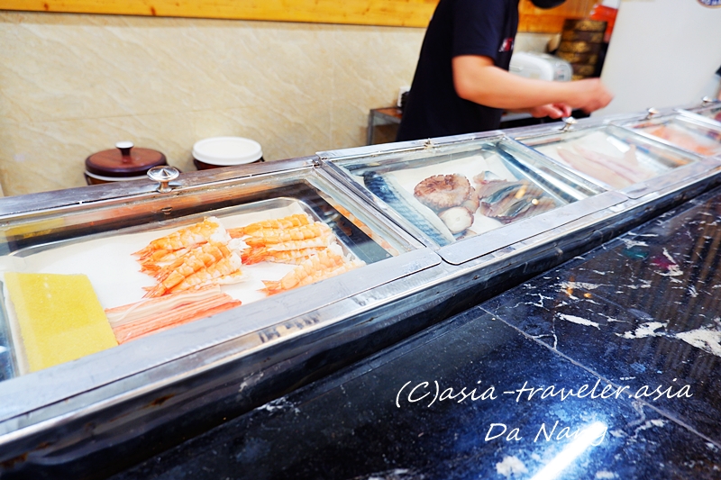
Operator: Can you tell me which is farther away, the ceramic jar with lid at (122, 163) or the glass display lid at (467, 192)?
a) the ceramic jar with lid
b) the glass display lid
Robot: a
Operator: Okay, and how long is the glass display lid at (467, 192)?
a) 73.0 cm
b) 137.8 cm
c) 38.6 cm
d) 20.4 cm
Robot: c
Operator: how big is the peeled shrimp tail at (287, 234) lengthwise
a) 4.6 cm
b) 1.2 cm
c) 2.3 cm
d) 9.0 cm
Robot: d
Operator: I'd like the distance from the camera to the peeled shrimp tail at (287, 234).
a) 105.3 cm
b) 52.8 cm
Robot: b
